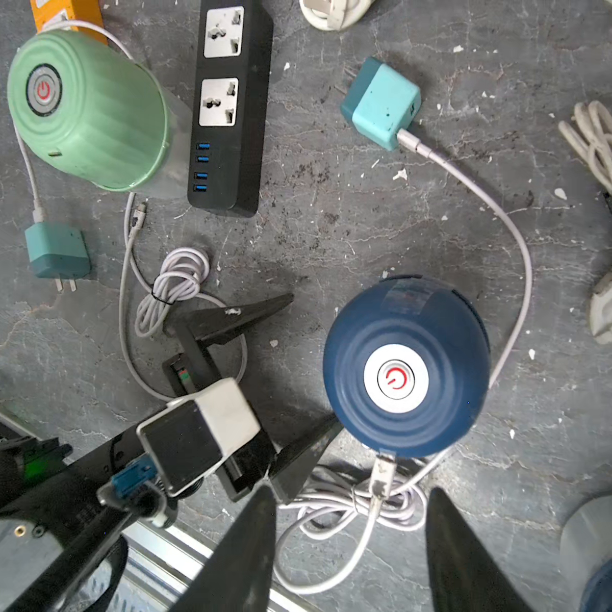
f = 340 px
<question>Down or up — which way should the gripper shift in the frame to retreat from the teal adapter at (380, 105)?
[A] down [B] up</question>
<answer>[A] down</answer>
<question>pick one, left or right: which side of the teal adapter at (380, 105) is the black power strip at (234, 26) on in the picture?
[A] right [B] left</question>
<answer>[B] left</answer>
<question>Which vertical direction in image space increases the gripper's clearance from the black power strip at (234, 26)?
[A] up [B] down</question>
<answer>[B] down</answer>
